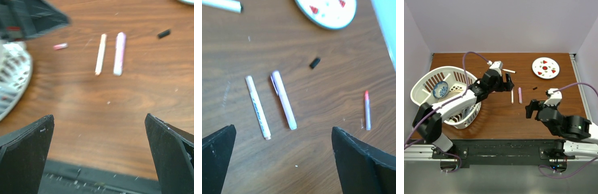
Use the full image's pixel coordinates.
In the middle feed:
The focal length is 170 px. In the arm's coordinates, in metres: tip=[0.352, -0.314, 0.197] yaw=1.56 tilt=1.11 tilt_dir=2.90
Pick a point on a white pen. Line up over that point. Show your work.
White pen: pixel (257, 107)
Going straight down, the gripper lands at: (241, 135)
Gap right in the picture: about 0.023 m
Gap up in the picture: about 0.051 m
Picture right, in the arm's axes = (cos(yaw), sin(yaw)) = (cos(1.56), sin(1.56)) = (0.011, 1.000)
Picture up, in the arm's axes = (-sin(yaw), cos(yaw)) = (-1.000, 0.011)
Move = gap right * picture right + gap up * picture up = 0.023 * (0.011, 1.000) + 0.051 * (-1.000, 0.011) = (-0.051, 0.024) m
New position = tip + move = (0.352, -0.314) + (-0.051, 0.024) = (0.301, -0.290) m
Distance to move = sqrt((-0.051)^2 + 0.024^2) = 0.056 m
Lined up before the move (within 0.02 m)? 0.056 >= 0.02, so no
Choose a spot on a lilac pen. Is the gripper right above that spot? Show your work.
Lilac pen: pixel (283, 100)
Going straight down, the gripper lands at: (241, 135)
Gap right in the picture: about 0.071 m
Gap up in the picture: about 0.068 m
Picture right, in the arm's axes = (cos(yaw), sin(yaw)) = (cos(1.56), sin(1.56)) = (0.011, 1.000)
Picture up, in the arm's axes = (-sin(yaw), cos(yaw)) = (-1.000, 0.011)
Move = gap right * picture right + gap up * picture up = 0.071 * (0.011, 1.000) + 0.068 * (-1.000, 0.011) = (-0.067, 0.072) m
New position = tip + move = (0.352, -0.314) + (-0.067, 0.072) = (0.285, -0.242) m
Distance to move = sqrt((-0.067)^2 + 0.072^2) = 0.098 m
Lined up (within 0.02 m)? 0.098 >= 0.02, so no
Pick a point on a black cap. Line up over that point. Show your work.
Black cap: pixel (315, 62)
Going straight down, the gripper lands at: (241, 135)
Gap right in the picture: about 0.151 m
Gap up in the picture: about 0.168 m
Picture right, in the arm's axes = (cos(yaw), sin(yaw)) = (cos(1.56), sin(1.56)) = (0.011, 1.000)
Picture up, in the arm's axes = (-sin(yaw), cos(yaw)) = (-1.000, 0.011)
Move = gap right * picture right + gap up * picture up = 0.151 * (0.011, 1.000) + 0.168 * (-1.000, 0.011) = (-0.166, 0.153) m
New position = tip + move = (0.352, -0.314) + (-0.166, 0.153) = (0.186, -0.161) m
Distance to move = sqrt((-0.166)^2 + 0.153^2) = 0.226 m
Lined up before the move (within 0.02 m)? 0.226 >= 0.02, so no
